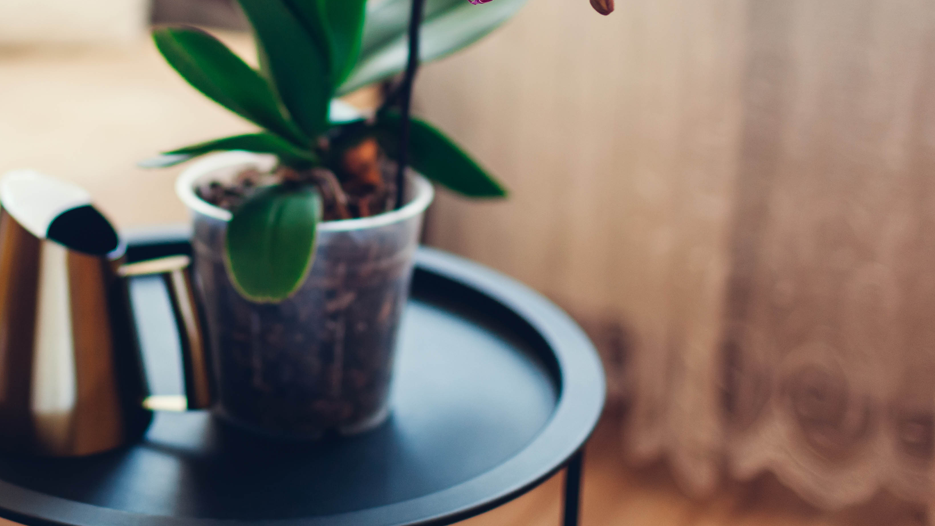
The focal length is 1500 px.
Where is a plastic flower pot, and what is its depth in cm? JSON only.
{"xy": [312, 324], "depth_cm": 69.6}
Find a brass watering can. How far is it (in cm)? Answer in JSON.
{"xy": [65, 330], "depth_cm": 67.8}
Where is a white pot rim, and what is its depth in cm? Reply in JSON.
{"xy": [328, 225], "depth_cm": 68.0}
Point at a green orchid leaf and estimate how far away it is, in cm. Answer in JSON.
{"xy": [267, 25], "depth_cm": 69.2}
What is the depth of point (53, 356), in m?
0.677
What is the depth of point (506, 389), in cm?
77.9
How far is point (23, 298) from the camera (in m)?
0.677
